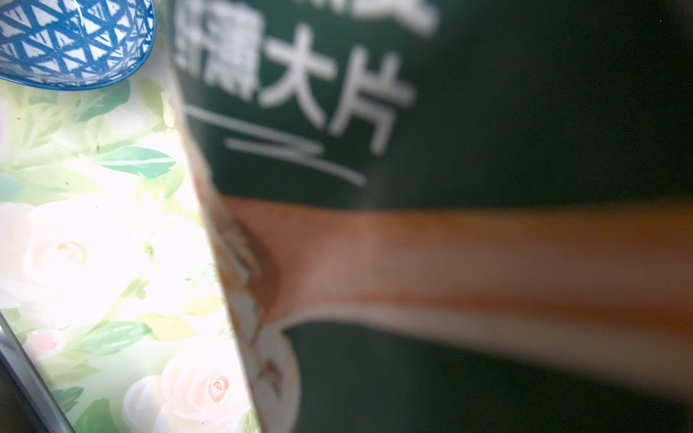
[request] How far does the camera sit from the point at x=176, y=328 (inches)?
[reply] 10.4 inches.
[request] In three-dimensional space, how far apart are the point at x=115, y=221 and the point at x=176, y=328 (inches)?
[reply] 4.7 inches.
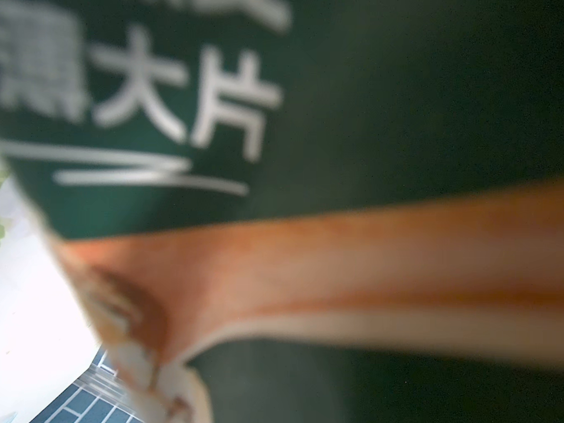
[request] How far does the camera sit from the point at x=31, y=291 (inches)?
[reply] 11.0 inches.
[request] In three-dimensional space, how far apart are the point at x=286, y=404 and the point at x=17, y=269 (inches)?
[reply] 11.5 inches.
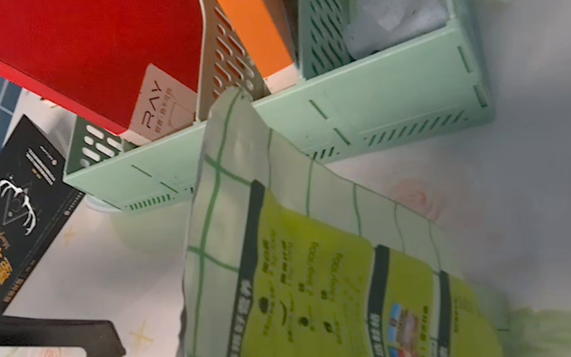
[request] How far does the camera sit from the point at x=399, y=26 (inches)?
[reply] 14.2 inches.
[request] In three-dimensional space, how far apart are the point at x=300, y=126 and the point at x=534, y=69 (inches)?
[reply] 5.5 inches.
